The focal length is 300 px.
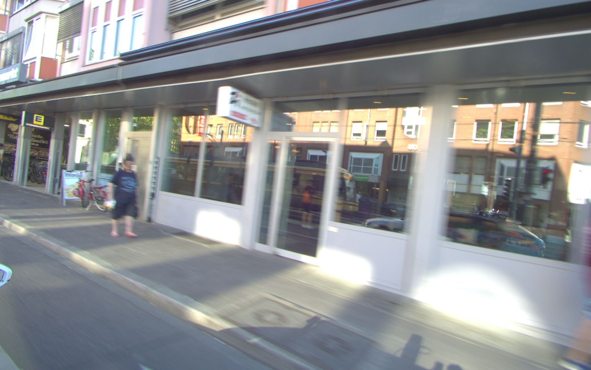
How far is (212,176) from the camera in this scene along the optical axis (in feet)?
31.1

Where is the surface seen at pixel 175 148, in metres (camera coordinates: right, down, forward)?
(-3.27, -1.16, 8.19)

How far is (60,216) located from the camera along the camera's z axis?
8.14 meters

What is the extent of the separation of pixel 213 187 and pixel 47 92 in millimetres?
5550

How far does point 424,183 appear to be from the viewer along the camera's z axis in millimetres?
4383

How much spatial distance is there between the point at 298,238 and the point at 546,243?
625 centimetres

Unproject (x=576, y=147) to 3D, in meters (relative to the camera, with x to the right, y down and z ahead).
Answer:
(7.05, -1.11, 7.67)

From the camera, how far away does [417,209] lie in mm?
4461

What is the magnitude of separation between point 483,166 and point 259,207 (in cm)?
870

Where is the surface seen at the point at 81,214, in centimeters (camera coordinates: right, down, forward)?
(-608, 58, 857)

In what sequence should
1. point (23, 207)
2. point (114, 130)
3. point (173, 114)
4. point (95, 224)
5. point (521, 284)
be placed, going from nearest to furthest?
point (521, 284) → point (95, 224) → point (173, 114) → point (23, 207) → point (114, 130)

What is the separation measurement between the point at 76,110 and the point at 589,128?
1244 centimetres

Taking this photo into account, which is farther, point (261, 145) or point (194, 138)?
point (194, 138)

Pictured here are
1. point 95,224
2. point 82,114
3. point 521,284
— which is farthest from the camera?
point 82,114

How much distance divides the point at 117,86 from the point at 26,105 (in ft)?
19.6

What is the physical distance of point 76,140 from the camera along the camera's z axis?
10.5 m

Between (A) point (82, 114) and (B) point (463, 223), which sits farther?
(A) point (82, 114)

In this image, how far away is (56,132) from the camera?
11445 mm

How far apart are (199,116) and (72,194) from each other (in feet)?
15.7

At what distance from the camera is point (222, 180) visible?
9.78 metres

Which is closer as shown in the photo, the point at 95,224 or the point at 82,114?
the point at 95,224

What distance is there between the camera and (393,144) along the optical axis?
1010cm

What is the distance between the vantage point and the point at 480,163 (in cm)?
1078
